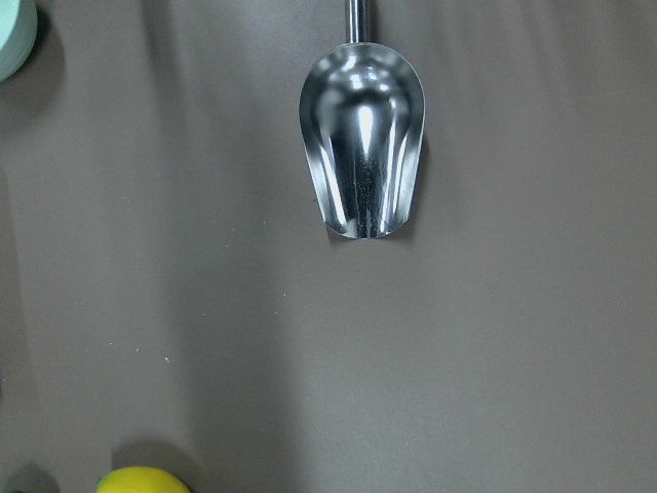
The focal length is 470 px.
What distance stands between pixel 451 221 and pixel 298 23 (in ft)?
0.70

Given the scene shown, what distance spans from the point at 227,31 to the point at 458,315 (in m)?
0.31

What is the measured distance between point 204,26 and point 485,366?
373 millimetres

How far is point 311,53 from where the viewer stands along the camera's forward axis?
407 millimetres

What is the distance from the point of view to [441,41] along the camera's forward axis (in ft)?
1.30

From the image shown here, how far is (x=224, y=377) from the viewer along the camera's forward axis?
0.40m

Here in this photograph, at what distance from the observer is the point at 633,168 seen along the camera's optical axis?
380mm

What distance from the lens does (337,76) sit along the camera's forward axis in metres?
0.36

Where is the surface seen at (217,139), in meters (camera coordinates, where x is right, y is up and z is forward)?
(-0.097, 0.091, 0.409)

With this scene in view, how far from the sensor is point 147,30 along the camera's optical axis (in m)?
0.42

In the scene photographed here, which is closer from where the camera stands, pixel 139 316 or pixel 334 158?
pixel 334 158

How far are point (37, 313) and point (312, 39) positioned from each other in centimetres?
33.7

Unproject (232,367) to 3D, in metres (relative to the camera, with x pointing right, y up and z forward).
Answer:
(-0.081, -0.102, 0.398)

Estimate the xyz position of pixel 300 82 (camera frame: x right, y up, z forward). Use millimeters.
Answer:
(-25, 139, 406)

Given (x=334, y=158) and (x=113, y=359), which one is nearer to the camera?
(x=334, y=158)

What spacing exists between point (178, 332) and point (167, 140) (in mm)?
166

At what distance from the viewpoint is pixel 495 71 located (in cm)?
39.3

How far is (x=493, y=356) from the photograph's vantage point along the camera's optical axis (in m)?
0.38

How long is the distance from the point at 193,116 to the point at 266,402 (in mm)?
251

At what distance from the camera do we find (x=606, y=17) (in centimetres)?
38.8

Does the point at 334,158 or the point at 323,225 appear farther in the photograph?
the point at 323,225
